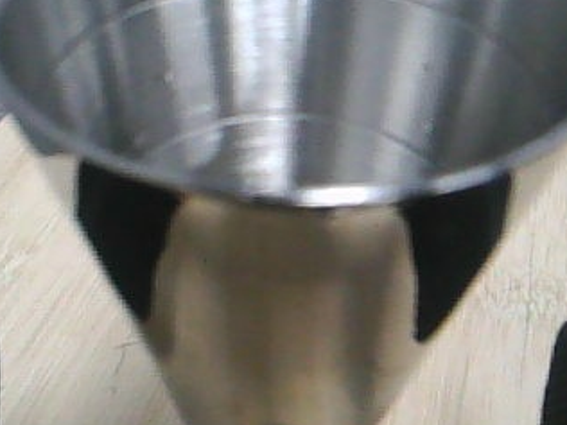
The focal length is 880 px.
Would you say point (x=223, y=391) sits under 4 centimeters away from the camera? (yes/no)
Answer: No
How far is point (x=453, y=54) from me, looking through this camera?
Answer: Roughly 8.1 centimeters
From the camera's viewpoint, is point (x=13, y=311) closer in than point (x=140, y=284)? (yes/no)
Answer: No
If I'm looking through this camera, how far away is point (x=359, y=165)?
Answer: Roughly 9.3 centimeters
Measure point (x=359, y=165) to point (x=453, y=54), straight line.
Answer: Roughly 1.7 centimeters
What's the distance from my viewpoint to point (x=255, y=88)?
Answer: Roughly 8.9 centimeters
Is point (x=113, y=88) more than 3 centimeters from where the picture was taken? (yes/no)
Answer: Yes
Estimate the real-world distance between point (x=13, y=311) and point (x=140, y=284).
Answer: Roughly 14.7 centimeters
